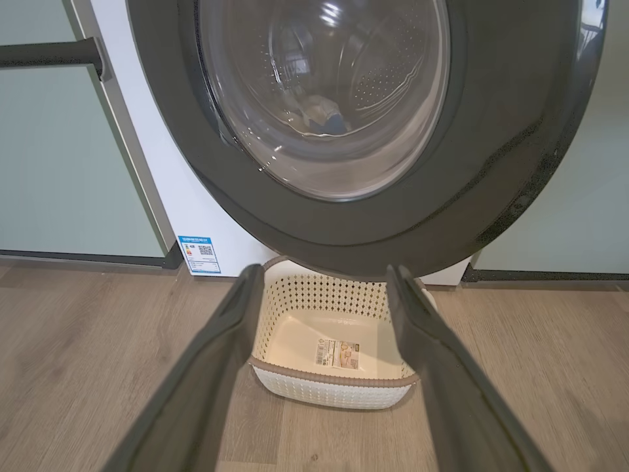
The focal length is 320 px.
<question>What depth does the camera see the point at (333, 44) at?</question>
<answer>Roughly 41.3 cm.</answer>
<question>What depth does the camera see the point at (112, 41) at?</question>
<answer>Roughly 41.7 cm.</answer>
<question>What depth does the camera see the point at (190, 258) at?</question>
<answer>Roughly 68.4 cm.</answer>
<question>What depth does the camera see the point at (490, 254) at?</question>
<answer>Roughly 61.7 cm.</answer>
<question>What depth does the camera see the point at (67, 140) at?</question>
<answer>Roughly 51.5 cm.</answer>
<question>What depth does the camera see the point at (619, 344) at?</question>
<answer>Roughly 60.0 cm.</answer>
